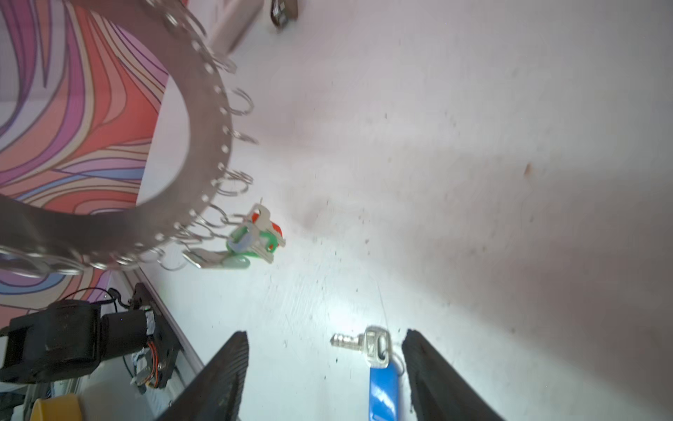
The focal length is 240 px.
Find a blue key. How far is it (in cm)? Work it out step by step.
Location: (384, 382)
Opposite edges: (369, 390), (398, 391)
Apparent span = √((398 − 369)² + (391 − 390)²) = 29 px
Actual span ≈ 2.1 cm
Depth = focal length × actual span ÷ apparent span = 240 × 2.1 ÷ 29 = 17.4 cm
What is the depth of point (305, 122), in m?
0.261
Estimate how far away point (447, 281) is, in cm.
15.9
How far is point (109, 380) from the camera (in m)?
0.482
